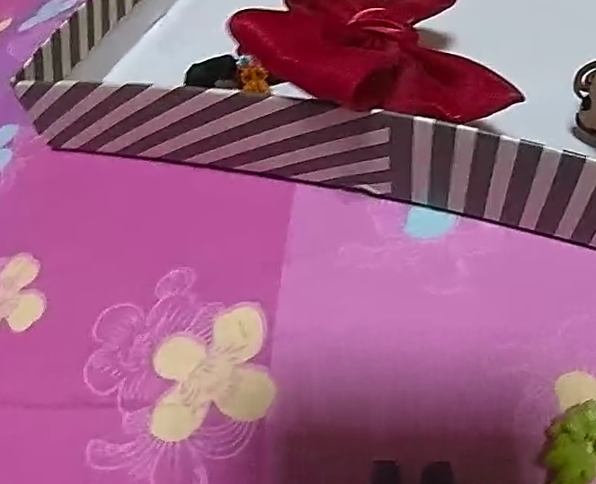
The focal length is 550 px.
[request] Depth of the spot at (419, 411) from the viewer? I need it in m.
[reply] about 0.130 m
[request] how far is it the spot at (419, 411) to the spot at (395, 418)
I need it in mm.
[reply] about 6 mm
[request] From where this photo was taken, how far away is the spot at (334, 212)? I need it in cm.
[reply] about 17.2 cm
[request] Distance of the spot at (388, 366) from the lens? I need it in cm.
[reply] about 13.9 cm
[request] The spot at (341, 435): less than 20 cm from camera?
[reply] yes
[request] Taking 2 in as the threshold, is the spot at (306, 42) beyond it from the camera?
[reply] yes
